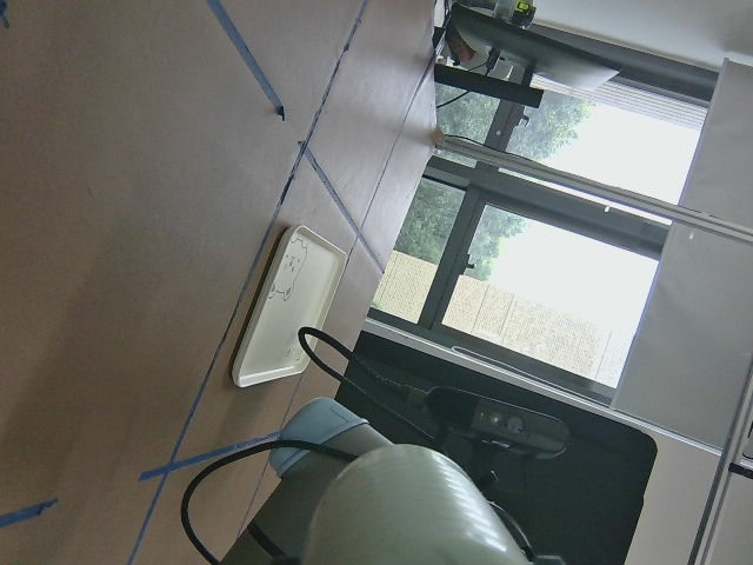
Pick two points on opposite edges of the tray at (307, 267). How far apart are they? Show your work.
Physical size ≈ 22.3 cm
Edges: (264, 380), (319, 235)
Size in pixels = √((319 − 264)² + (380 − 235)²) = 155 px
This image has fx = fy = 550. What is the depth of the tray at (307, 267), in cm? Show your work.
Depth = focal length × physical size / size in pixels = 550 × 22.3 / 155 = 79.1 cm
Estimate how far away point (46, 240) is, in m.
0.329
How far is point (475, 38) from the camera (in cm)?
107.8
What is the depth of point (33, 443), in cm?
37.9
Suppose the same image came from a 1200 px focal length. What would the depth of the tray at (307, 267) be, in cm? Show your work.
Depth = focal length × physical size / size in pixels = 1200 × 22.3 / 155 = 172.6 cm
